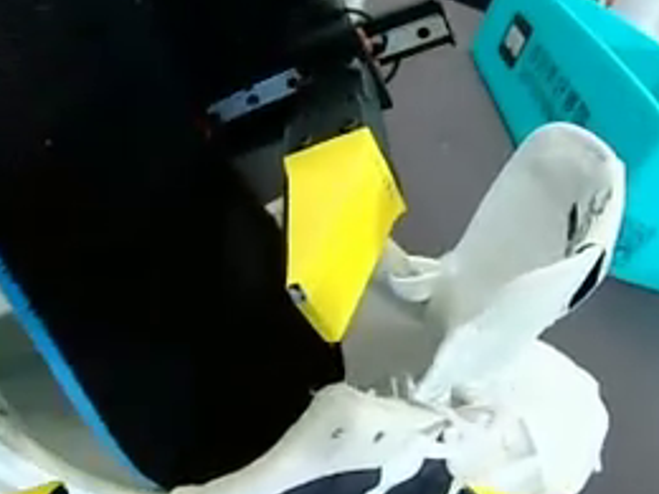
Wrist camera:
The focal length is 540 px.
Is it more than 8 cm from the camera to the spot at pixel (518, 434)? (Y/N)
Y.
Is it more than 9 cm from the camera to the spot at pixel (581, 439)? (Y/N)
Y.
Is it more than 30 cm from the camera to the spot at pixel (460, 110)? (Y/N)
Y.
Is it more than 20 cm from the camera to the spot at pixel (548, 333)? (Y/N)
Y.
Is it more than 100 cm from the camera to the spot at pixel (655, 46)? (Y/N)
N.
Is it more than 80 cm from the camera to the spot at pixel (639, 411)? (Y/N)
N.
